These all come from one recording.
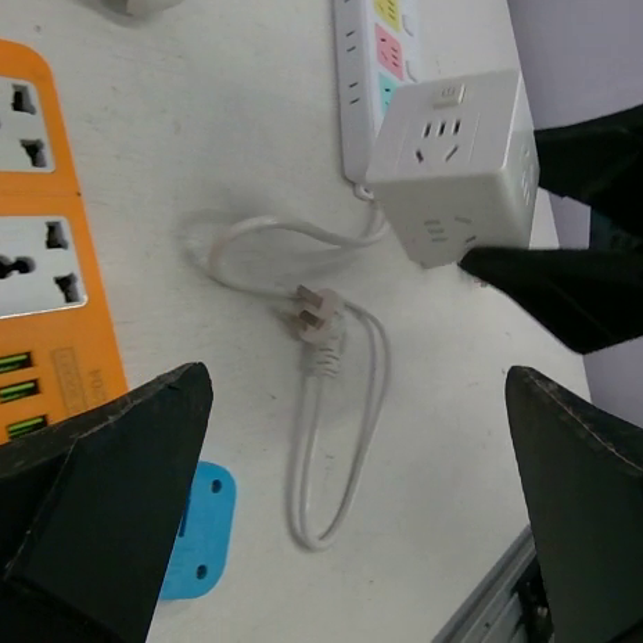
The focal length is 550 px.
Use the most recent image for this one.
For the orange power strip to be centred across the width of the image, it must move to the right.
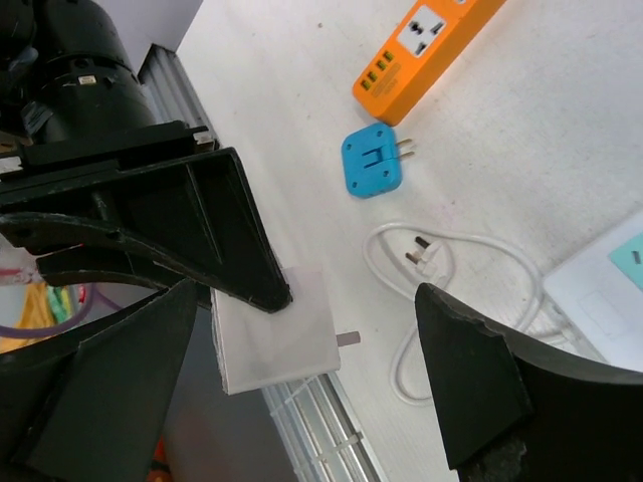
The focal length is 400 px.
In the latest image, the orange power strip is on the right.
